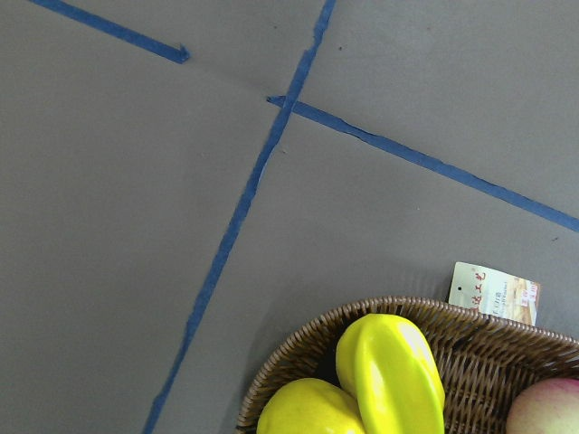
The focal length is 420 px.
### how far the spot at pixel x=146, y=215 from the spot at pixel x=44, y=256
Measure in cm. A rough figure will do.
9 centimeters

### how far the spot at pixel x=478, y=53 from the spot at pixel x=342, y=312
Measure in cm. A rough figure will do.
24 centimeters

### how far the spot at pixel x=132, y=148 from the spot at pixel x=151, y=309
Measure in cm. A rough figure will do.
13 centimeters

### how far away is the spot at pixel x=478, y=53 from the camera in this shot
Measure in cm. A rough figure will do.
34 centimeters

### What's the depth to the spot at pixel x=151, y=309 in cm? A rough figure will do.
33 centimeters

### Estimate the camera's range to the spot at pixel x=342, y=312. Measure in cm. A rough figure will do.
29 centimeters

